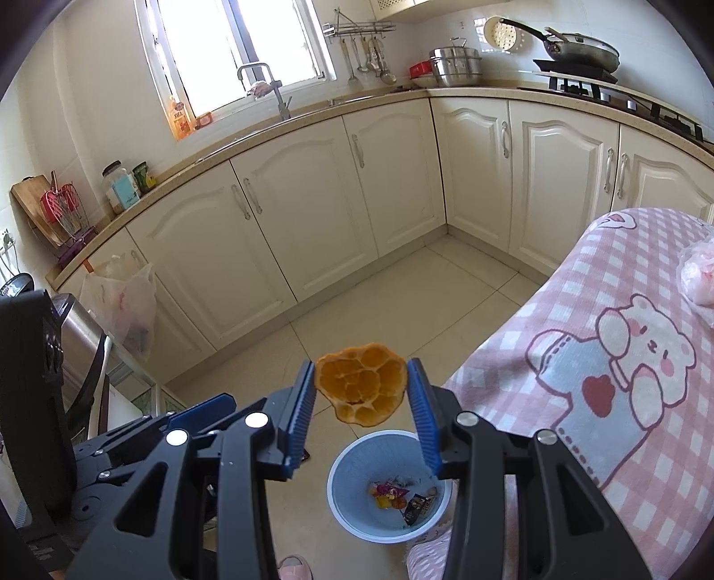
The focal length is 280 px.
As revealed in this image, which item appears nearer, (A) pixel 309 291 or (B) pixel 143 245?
(B) pixel 143 245

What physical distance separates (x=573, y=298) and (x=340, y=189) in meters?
0.99

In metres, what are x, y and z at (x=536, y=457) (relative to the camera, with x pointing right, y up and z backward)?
(0.049, -0.044, -0.055)

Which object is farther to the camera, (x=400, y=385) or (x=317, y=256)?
(x=317, y=256)

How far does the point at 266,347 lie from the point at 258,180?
691 millimetres

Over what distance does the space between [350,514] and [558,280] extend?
0.58 m

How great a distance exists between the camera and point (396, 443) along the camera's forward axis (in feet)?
1.74

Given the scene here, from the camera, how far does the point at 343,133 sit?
0.88 metres

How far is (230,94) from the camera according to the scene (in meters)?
1.07

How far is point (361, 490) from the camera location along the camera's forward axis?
56.3 centimetres

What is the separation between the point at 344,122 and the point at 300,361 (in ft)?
3.04

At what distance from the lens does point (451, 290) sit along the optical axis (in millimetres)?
1131

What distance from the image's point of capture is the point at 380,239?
1.22 m

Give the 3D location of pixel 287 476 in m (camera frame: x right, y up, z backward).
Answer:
(-0.020, -0.048, -0.062)

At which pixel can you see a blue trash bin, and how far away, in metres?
(352,481), 0.530 metres

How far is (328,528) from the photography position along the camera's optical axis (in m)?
0.57

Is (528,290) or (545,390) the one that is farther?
(528,290)

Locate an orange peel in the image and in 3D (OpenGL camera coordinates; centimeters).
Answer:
(361, 386), at (0.1, -3.6, -10.9)

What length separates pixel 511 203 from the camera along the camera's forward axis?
0.93 metres

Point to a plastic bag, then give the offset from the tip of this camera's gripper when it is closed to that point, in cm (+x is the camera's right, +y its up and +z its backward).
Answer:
(125, 304), offset (-76.5, 2.0, -52.1)
